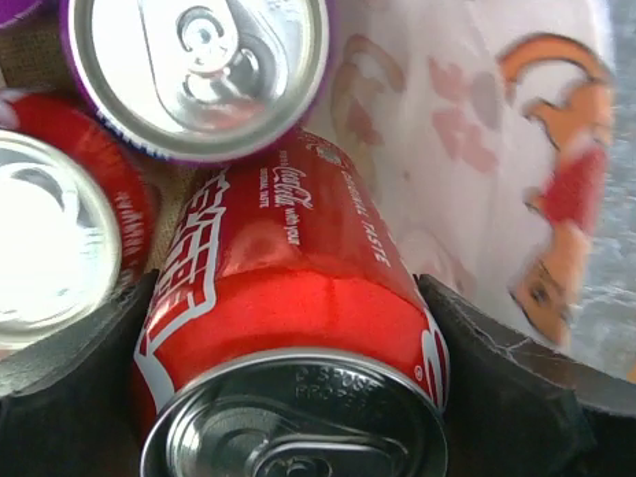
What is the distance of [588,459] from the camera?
0.065 meters

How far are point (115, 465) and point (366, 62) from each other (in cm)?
14.1

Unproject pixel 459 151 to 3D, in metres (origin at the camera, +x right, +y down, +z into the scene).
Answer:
(0.039, -0.024, 0.148)

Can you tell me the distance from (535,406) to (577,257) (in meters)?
0.043

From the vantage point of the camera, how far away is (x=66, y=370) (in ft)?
0.273

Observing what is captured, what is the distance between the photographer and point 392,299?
0.315 ft

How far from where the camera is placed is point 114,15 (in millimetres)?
109

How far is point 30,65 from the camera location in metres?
0.207

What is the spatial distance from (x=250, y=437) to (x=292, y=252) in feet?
0.107

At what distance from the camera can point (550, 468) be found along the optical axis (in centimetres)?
7.4

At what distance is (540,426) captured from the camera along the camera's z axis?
77 mm

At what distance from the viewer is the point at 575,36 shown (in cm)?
10.3

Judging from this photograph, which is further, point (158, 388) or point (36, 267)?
point (36, 267)

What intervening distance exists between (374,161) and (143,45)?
103 millimetres

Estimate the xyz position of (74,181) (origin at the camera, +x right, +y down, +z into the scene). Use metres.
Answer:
(-0.055, -0.013, 0.119)

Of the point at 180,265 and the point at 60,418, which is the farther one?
the point at 180,265

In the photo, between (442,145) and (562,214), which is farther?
(442,145)

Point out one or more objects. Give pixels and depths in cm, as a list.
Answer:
- red cola can (291, 299): 9.0 cm
